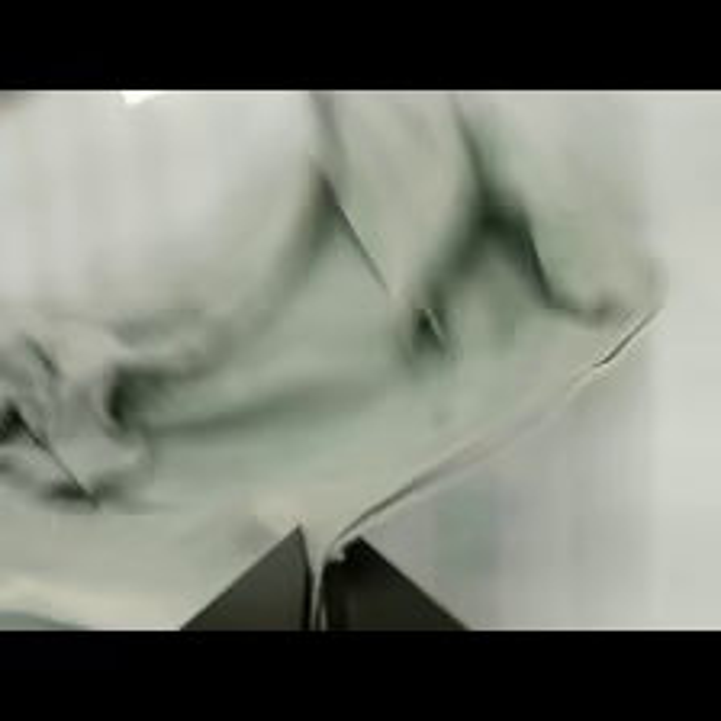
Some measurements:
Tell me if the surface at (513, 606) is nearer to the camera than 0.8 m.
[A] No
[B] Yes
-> [B] Yes
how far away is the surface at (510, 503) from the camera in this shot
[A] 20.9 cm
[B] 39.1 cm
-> [B] 39.1 cm
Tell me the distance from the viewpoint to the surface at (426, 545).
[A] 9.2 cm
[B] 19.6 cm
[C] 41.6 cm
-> [C] 41.6 cm
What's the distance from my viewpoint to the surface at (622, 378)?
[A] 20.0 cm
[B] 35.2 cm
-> [B] 35.2 cm
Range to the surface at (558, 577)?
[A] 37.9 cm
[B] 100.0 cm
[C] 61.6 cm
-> [A] 37.9 cm
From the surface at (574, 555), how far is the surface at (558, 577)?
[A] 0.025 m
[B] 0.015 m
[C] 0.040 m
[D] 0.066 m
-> [B] 0.015 m
